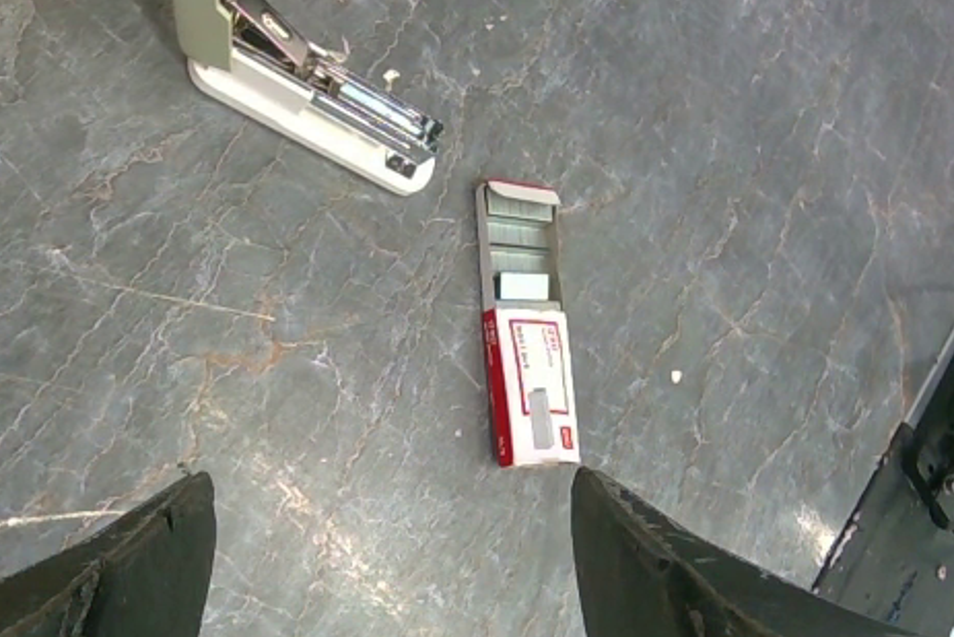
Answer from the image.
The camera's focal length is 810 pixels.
Sideways, where's the stapler at [250, 58] compared to the fingertips in cm?
Answer: The side offset from the fingertips to the stapler at [250, 58] works out to 5.0 centimeters to the left.
What distance separates the stapler at [250, 58] from the camera in cm?
Answer: The stapler at [250, 58] sits 28.5 centimeters from the camera.
